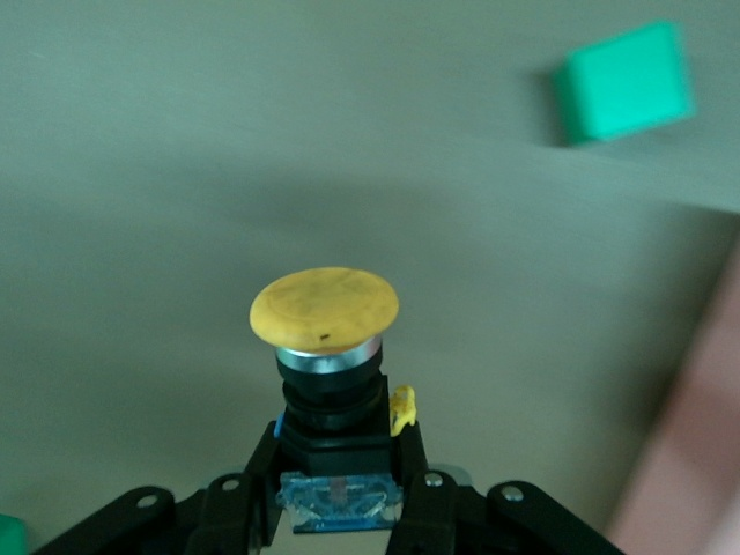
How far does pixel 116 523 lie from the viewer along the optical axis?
0.326 feet

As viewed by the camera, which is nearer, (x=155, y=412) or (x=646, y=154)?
(x=646, y=154)

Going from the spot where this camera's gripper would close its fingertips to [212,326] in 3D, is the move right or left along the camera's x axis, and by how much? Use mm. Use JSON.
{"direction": "left", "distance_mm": 119}

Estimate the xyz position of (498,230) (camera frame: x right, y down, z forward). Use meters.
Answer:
(0.087, -0.033, 0.307)

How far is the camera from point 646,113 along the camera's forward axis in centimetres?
23.4

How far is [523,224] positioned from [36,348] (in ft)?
1.400

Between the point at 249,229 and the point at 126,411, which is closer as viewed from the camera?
the point at 249,229

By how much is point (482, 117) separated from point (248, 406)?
0.287m

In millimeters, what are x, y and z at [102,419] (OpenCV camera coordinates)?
(-246, 127, 403)

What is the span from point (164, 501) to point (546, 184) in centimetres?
27.6

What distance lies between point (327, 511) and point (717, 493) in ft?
0.768

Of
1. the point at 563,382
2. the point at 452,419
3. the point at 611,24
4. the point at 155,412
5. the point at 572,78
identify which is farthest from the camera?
the point at 155,412

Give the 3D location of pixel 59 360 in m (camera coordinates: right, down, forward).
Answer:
(-0.280, 0.072, 0.397)

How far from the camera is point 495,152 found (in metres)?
0.297

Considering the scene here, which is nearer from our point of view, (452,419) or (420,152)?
(420,152)

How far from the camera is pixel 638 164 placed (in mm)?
283

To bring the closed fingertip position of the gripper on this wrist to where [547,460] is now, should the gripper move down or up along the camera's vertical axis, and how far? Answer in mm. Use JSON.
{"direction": "down", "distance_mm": 77}

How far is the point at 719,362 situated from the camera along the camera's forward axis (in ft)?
0.861

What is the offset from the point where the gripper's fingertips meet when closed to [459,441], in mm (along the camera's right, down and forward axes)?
(78, 65, 181)

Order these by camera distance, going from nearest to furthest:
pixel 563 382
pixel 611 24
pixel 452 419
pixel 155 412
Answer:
1. pixel 611 24
2. pixel 563 382
3. pixel 452 419
4. pixel 155 412

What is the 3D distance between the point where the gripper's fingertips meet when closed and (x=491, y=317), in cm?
18.7

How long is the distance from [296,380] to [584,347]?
0.839ft

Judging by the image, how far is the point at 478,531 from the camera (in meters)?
0.104

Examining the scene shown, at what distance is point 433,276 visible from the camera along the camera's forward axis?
1.058ft

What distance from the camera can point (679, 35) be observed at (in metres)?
0.265

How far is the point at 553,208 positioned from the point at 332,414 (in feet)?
0.771

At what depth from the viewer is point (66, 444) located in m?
0.417
